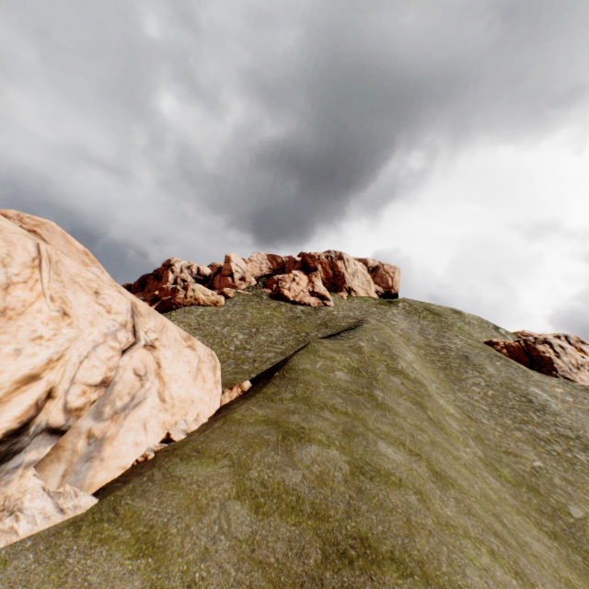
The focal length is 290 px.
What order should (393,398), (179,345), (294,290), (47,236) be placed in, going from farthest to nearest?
(294,290), (393,398), (179,345), (47,236)

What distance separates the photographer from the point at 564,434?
916 inches

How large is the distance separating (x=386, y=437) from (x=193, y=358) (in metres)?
11.0

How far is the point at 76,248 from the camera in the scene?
12703 millimetres

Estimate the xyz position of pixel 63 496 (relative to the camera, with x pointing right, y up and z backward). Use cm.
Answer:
(-636, -557, -812)

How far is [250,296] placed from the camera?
57.3 metres

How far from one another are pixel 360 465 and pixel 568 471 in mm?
17552

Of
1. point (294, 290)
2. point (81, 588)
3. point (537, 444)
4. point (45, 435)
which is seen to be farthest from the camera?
point (294, 290)

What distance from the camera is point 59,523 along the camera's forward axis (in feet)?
24.4

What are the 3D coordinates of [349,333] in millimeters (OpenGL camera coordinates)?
(6229, -4449, -33500)

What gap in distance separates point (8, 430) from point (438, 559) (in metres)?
11.4

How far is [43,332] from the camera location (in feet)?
24.0

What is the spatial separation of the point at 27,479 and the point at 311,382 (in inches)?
529

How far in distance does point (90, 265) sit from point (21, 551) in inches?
388

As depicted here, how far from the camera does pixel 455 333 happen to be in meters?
53.2

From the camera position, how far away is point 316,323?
46906mm

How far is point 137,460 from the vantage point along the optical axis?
11.4m

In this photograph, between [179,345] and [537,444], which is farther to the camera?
[537,444]

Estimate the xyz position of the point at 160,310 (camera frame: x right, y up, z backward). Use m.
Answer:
(-21.74, -2.61, -47.81)

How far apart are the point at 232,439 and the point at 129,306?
22.9ft

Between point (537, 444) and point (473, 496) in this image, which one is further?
point (537, 444)

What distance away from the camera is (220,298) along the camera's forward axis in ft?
169

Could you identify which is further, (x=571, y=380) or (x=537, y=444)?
(x=571, y=380)
